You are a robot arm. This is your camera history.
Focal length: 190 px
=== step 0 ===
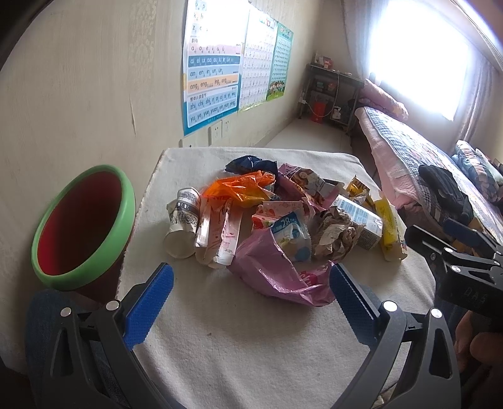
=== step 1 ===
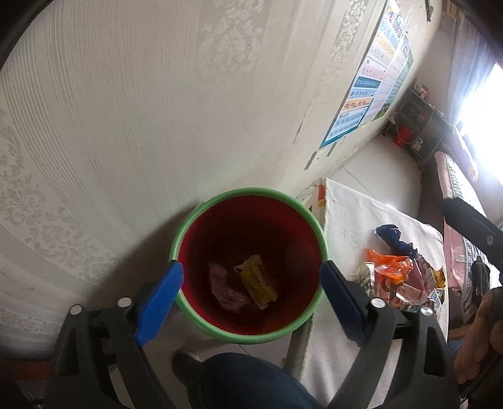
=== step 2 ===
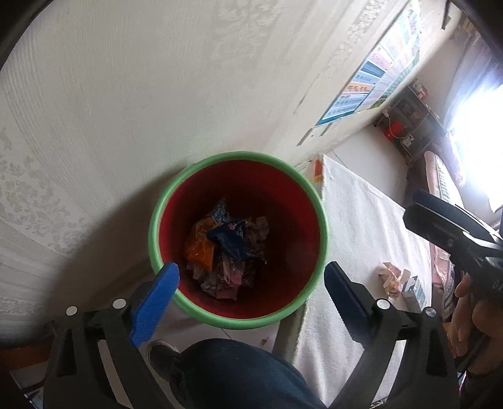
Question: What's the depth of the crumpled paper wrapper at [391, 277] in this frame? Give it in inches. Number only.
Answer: 11.1

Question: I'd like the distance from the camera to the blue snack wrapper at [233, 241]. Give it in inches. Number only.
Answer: 13.5

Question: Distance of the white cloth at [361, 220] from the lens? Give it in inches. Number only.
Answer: 14.4

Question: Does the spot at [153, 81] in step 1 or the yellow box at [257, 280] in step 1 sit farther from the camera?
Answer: yellow box at [257, 280] in step 1

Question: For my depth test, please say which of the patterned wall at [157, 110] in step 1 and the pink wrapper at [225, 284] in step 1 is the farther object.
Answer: pink wrapper

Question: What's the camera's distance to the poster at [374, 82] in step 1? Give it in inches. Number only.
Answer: 19.2

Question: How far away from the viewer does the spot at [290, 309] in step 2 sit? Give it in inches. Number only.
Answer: 8.4

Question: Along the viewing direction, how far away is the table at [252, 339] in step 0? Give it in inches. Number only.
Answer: 7.0

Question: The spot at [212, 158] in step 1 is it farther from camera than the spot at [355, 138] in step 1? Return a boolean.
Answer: False

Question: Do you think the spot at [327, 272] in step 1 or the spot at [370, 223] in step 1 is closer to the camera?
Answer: spot at [327, 272] in step 1

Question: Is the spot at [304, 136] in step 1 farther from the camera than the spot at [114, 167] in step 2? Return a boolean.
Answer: True

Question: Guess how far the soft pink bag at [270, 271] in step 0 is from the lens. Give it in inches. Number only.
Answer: 8.0

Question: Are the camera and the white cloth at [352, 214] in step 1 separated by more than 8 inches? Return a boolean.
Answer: True

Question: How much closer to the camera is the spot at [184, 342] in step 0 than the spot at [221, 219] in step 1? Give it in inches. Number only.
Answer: 7.8

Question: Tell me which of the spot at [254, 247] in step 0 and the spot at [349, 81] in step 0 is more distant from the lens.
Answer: spot at [349, 81] in step 0

